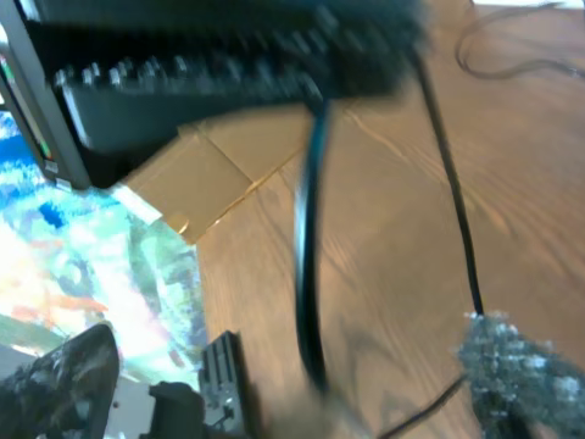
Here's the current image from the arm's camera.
Is the spot at (205,200) or the spot at (463,105) the nearer one?
Answer: The spot at (463,105).
Which object lies further away from the lens, the spot at (567,272) or the spot at (372,195)?
Answer: The spot at (372,195).
Need depth of the spot at (0,38) from the camera.
Answer: About 85 mm.
